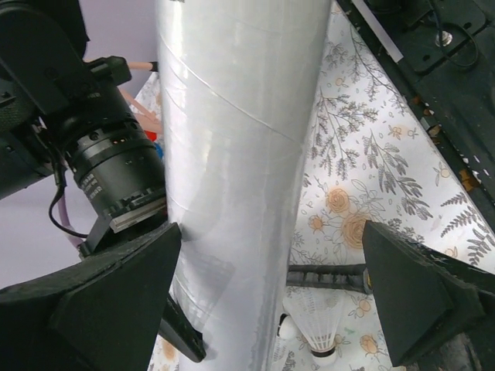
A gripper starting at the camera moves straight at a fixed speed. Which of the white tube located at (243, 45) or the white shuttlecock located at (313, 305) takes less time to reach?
the white tube
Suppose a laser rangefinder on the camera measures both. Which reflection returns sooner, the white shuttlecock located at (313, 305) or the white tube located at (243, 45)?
the white tube
